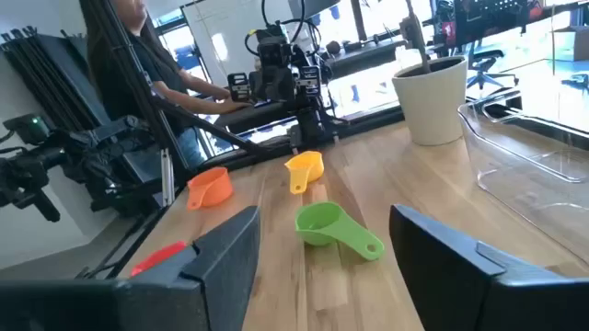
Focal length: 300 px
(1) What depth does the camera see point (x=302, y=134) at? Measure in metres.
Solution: 0.77
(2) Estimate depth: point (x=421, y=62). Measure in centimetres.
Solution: 59
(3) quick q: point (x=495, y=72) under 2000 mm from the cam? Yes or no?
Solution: No
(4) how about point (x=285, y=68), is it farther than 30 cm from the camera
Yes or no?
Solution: Yes
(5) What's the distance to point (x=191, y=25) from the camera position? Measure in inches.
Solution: 129
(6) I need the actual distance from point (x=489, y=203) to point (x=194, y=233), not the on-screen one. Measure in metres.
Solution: 0.46
